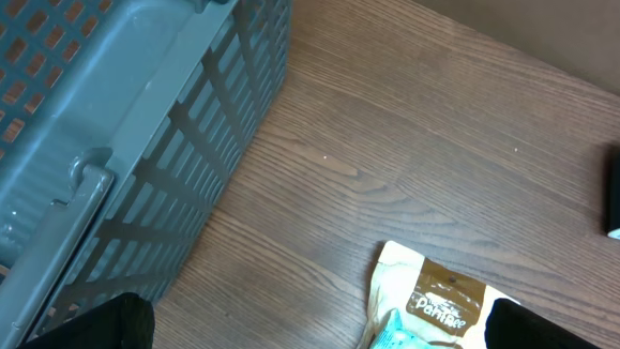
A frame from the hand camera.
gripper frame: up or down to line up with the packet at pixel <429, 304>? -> down
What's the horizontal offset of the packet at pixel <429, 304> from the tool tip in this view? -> 11.6 cm to the right
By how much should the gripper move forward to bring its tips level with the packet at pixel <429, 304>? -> 19.5 cm
